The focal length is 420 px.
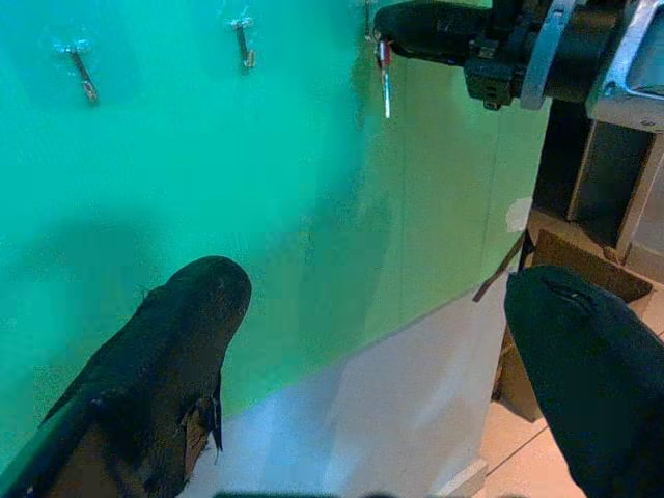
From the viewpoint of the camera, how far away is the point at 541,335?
3.30 inches

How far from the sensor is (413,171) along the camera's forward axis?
36.0 cm

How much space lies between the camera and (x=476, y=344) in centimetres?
58.3

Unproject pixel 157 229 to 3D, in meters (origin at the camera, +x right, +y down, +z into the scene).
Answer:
(-0.109, -0.011, 0.256)

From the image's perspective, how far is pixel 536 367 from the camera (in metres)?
0.084

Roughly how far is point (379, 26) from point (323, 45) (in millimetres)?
37

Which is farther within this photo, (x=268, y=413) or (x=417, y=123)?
(x=268, y=413)

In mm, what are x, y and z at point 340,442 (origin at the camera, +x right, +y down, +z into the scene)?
(5, 224, 487)

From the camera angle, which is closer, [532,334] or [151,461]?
[151,461]

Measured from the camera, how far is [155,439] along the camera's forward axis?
6.2cm

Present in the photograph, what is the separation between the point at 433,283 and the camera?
0.451 m

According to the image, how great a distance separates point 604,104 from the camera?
0.207 metres

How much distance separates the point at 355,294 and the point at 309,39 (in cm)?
21.4

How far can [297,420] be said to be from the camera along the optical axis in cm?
42.2

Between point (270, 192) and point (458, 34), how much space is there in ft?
0.492

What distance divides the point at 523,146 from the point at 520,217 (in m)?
0.094

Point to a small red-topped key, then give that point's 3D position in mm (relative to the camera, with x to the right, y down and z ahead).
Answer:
(384, 74), at (33, -122, 294)
